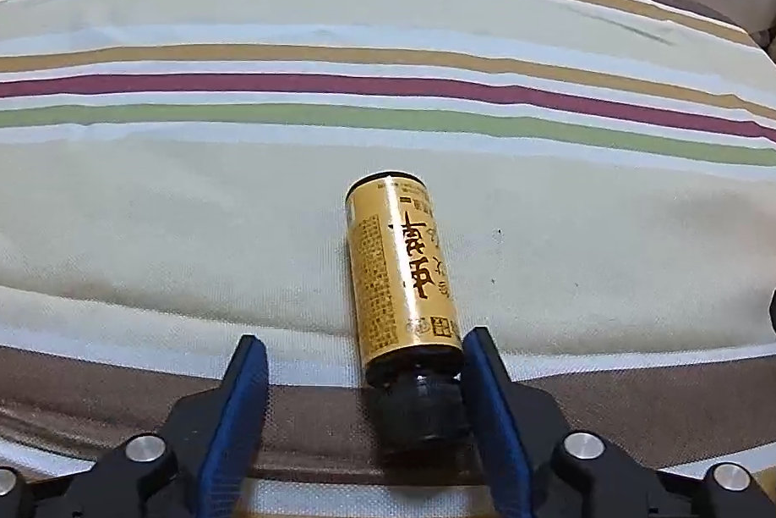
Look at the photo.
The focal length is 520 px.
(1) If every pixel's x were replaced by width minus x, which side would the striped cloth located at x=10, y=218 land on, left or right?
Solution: right
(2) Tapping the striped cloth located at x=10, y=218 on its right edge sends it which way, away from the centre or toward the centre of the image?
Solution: away from the centre
